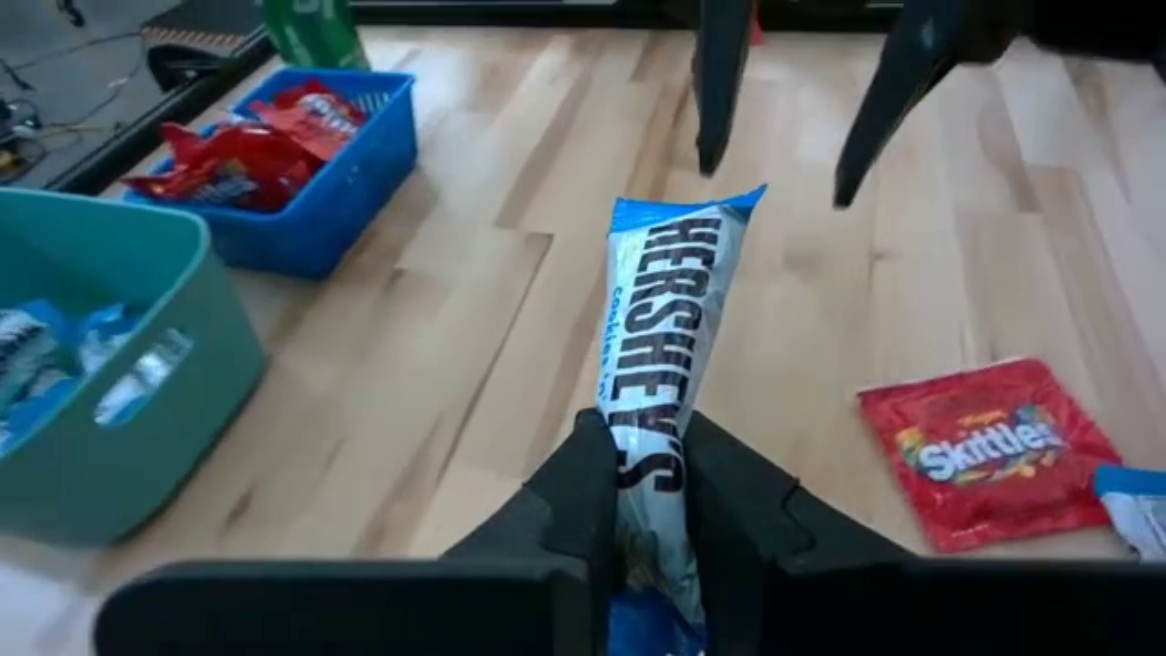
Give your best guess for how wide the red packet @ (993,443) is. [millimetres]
~84 mm

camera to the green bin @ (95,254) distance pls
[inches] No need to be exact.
~12 in

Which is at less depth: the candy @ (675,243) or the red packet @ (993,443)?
the candy

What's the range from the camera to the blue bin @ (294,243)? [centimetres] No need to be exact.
~32 cm

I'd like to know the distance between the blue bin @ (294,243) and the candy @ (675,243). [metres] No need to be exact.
~0.28 m

